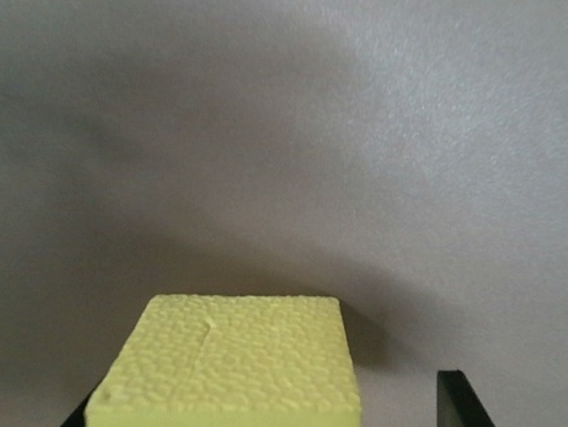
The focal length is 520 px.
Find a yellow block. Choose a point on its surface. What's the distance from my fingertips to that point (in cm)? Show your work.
Where the fingertips would meet: pixel (286, 379), depth ~ 16.4 cm
Yellow block: pixel (227, 406), depth ~ 10.6 cm
Forward = object depth - fingertip depth = 10.6 - 16.4 = -5.8 cm
Right of the fingertips ~ -0.8 cm
Down from the fingertips ~ -1.5 cm
Straight-line distance = sqrt(forward**2 + right**2 + down**2) = sqrt((-5.8)**2 + (-0.8)**2 + (-1.5)**2) = 6.0 cm
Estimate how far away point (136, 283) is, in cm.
15.8
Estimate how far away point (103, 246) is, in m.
0.155
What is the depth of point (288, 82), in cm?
14.8
